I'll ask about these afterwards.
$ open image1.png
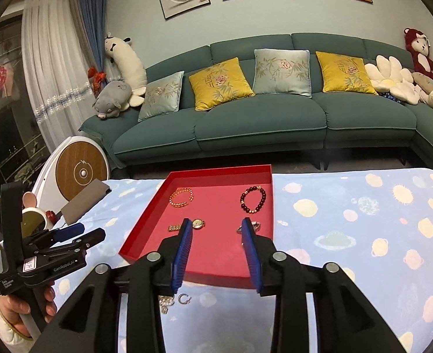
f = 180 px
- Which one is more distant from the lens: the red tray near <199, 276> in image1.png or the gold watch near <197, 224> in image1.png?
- The gold watch.
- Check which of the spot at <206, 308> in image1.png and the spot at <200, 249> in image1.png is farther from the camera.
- The spot at <200, 249> in image1.png.
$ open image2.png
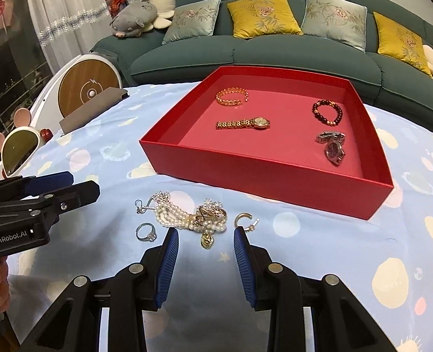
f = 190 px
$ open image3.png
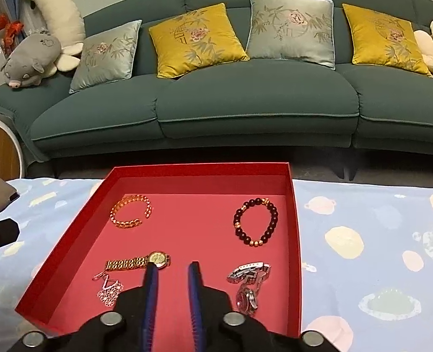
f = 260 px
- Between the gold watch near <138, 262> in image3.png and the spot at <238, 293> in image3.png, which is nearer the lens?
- The spot at <238, 293> in image3.png.
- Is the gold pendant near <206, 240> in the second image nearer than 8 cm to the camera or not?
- No.
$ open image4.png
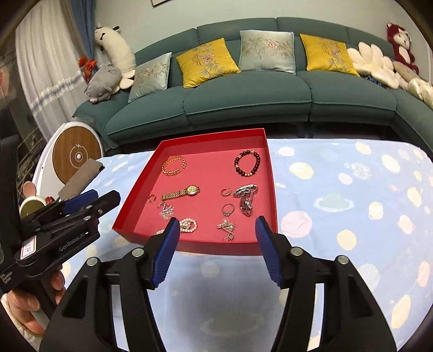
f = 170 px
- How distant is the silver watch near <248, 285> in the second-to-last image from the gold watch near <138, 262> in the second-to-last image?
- 11.9 cm.
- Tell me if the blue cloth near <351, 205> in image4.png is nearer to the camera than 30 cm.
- Yes.
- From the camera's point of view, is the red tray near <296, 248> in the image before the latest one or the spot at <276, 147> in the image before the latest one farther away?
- The spot at <276, 147> in the image before the latest one.
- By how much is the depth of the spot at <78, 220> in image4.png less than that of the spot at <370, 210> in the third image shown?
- 18.8 cm.
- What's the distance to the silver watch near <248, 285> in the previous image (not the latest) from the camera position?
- 22.0 cm.
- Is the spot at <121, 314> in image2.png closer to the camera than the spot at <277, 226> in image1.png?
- Yes.
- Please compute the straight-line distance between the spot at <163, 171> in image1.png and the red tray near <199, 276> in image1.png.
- 128.1 cm.
